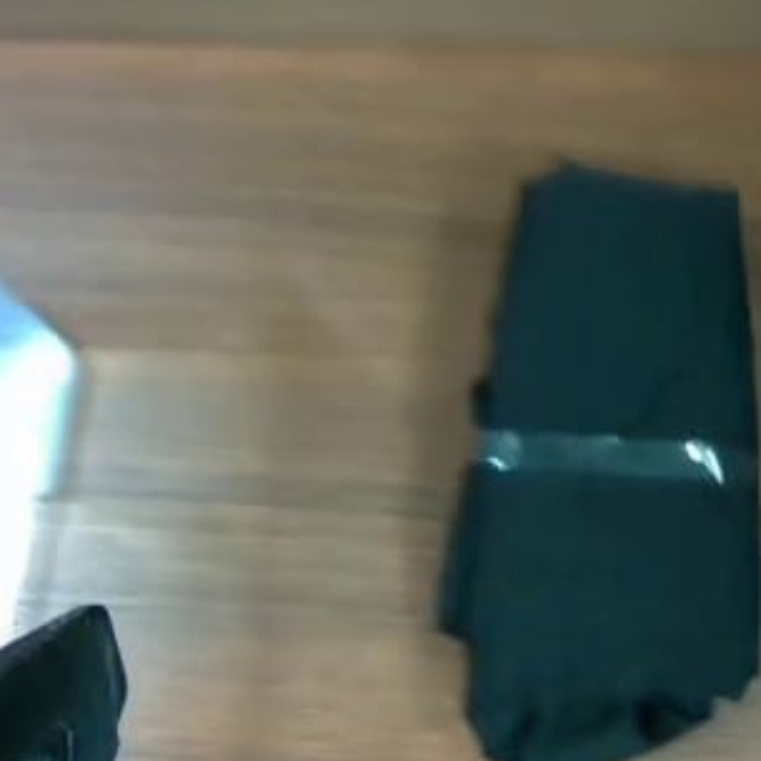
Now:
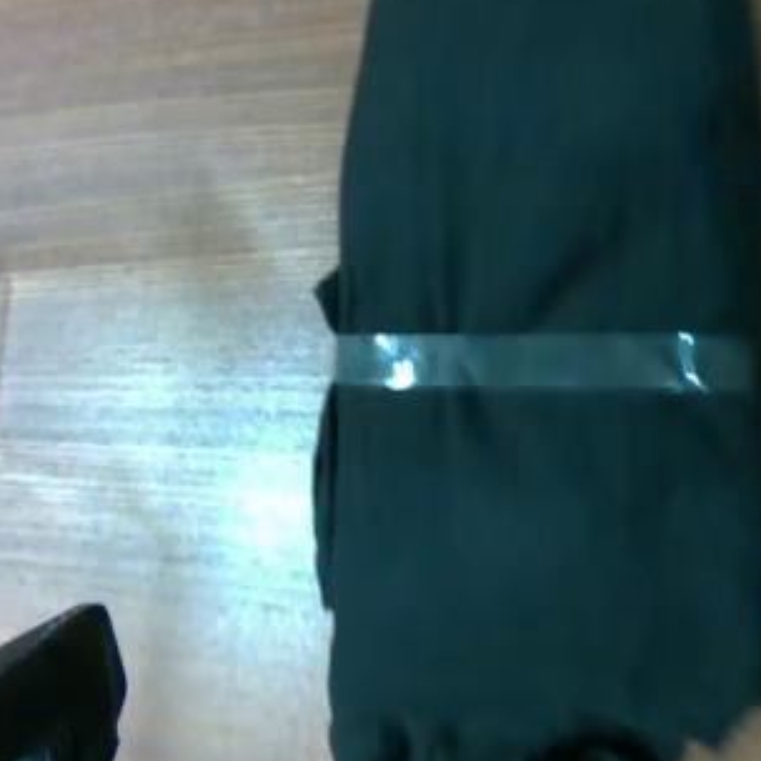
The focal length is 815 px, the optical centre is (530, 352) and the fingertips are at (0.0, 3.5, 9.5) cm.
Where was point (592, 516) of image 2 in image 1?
[661, 558]
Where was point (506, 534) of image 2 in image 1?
[609, 568]
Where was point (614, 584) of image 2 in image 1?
[674, 603]
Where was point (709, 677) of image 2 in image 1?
[724, 663]
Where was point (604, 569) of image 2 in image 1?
[668, 593]
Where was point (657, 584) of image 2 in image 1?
[699, 602]
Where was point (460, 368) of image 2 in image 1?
[579, 457]
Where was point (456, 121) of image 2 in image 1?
[582, 299]
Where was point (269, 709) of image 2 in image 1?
[355, 717]
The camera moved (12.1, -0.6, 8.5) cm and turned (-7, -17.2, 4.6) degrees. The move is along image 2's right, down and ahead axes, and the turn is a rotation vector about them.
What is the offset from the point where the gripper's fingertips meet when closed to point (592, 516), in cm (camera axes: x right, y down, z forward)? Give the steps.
In image 1: (661, 558)
Lens distortion: small
With the camera's turn undone = (661, 558) rotated by (7, 17.2, -4.6) degrees = (941, 447)
Parallax in x = 941 - 592 = 349 px
Pixels from centre = 941 - 530 = 411 px
Depth = (focal length * move right - pixels from centre * move ahead) / parallax = (815 * 12.1 - 411 * 8.5) / 349 = (9861.5 - 3493.5) / 349 = 6368 / 349 = 18.2 cm
Right of the camera = (x - centre x) * depth / focal length = (592 - 530) * 18.2 / 815 = 1.4 cm
Down from the camera = (y - centre y) * depth / focal length = (516 - 352) * 18.2 / 815 = 3.7 cm
From the fingertips = (right, down, depth) - fingertips = (1.4, 3.7, 18.2) - (0.0, 3.5, 9.5) = (1.4, 0.2, 8.7) cm
If I closed now, would that point be between the fingertips? no
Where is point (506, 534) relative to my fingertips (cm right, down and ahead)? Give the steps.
In image 1: (609, 568)
Lens distortion: small
With the camera's turn undone = (609, 568) rotated by (7, 17.2, -4.6) degrees = (881, 459)
Parallax in x = 881 - 506 = 375 px
Pixels from centre = 881 - 530 = 351 px
Depth = (focal length * move right - pixels from centre * move ahead) / parallax = (815 * 12.1 - 351 * 8.5) / 375 = (9861.5 - 2983.5) / 375 = 6878 / 375 = 18.3 cm
Right of the camera = (x - centre x) * depth / focal length = (506 - 530) * 18.3 / 815 = -0.5 cm
Down from the camera = (y - centre y) * depth / focal length = (534 - 352) * 18.3 / 815 = 4.1 cm
From the fingertips = (right, down, depth) - fingertips = (-0.5, 4.1, 18.3) - (0.0, 3.5, 9.5) = (-0.5, 0.6, 8.8) cm
If I closed now, would that point be between the fingertips? no
